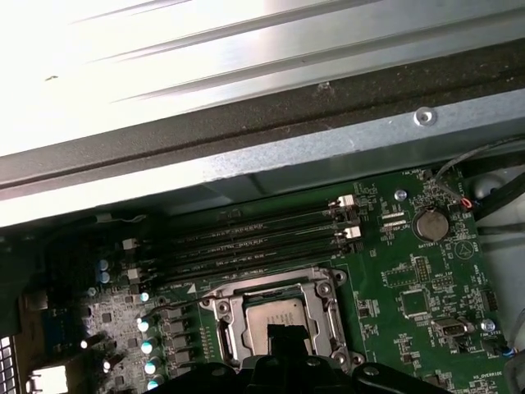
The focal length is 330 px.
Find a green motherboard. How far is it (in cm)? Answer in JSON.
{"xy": [371, 263], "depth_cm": 22.0}
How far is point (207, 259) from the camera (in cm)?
22.8
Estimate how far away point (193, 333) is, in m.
0.23
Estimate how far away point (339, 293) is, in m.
0.22
